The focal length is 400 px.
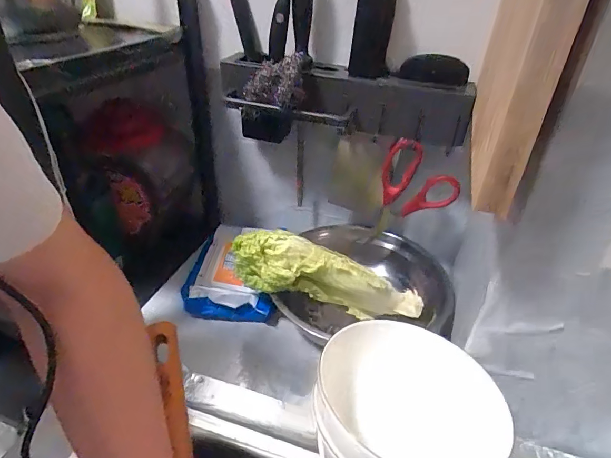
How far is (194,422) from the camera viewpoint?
1.298 ft

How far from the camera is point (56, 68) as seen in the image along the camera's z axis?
35.5cm

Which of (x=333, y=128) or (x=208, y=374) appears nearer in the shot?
(x=208, y=374)

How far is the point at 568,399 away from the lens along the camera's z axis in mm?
352

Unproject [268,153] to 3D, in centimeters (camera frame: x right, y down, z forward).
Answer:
(-5.3, -10.9, 57.0)

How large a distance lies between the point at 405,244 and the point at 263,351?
0.811 feet

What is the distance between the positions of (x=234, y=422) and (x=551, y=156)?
0.361m

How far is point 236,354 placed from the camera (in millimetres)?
472

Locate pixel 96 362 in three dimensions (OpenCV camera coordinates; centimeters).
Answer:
(-15.9, 10.1, 30.3)

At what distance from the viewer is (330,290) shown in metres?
0.481

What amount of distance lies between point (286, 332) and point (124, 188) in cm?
30.0

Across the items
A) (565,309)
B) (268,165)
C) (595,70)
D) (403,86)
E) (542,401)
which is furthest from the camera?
(268,165)

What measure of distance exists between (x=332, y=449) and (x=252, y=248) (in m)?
0.223

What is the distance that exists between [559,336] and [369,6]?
0.386m

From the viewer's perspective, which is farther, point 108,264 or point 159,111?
point 159,111

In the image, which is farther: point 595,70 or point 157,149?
point 157,149

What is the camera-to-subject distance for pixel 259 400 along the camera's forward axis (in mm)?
425

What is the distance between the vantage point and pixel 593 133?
23.7 centimetres

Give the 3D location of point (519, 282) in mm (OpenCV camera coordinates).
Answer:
(167, 42, 314)

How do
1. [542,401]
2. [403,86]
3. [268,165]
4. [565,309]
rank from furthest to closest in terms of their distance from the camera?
[268,165], [403,86], [542,401], [565,309]

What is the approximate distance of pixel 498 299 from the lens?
1.080 feet

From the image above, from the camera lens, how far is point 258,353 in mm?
474

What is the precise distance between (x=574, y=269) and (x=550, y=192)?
0.211ft
